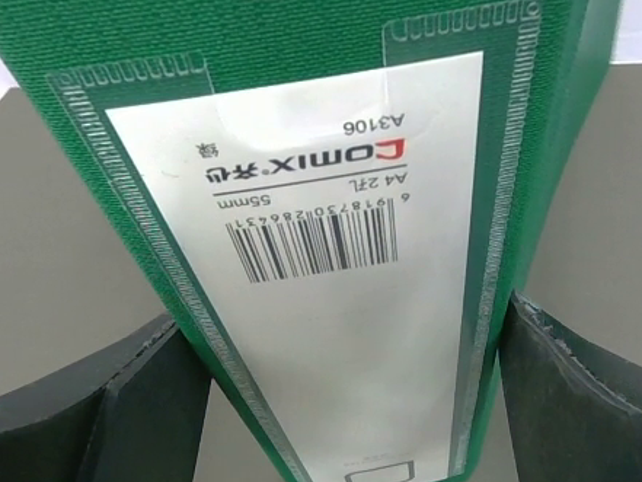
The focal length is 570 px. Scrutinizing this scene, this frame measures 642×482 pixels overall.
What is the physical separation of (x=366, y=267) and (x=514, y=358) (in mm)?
49

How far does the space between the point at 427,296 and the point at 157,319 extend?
0.194 feet

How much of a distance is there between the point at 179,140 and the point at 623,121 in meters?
0.327

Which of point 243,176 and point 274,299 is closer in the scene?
point 243,176

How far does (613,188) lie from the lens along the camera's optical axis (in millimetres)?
299

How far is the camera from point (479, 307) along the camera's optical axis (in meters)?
0.115

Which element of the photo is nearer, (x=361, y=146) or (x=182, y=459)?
(x=361, y=146)

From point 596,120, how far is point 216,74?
0.324 m

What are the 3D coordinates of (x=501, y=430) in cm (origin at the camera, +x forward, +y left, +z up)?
(23.4, -7.5, -7.9)

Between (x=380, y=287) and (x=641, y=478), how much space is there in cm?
5.1

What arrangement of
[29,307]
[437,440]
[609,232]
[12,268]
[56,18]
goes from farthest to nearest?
[12,268], [29,307], [609,232], [437,440], [56,18]

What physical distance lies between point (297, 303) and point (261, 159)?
0.117 feet

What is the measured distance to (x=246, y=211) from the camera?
0.285 feet

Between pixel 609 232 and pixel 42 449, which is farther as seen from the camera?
pixel 609 232

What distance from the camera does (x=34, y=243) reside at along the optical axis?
36.4cm

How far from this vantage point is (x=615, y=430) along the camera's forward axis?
0.075m

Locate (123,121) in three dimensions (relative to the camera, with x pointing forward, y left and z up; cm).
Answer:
(7.4, 2.5, 1.5)

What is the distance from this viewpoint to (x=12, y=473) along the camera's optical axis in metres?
0.064

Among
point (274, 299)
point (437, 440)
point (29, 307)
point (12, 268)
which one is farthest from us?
point (12, 268)

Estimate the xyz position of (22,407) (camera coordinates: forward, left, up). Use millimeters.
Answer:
(80, 41, -23)

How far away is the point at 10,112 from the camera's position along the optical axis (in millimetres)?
467

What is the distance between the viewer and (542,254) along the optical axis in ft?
0.928

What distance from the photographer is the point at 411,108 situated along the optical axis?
0.247ft
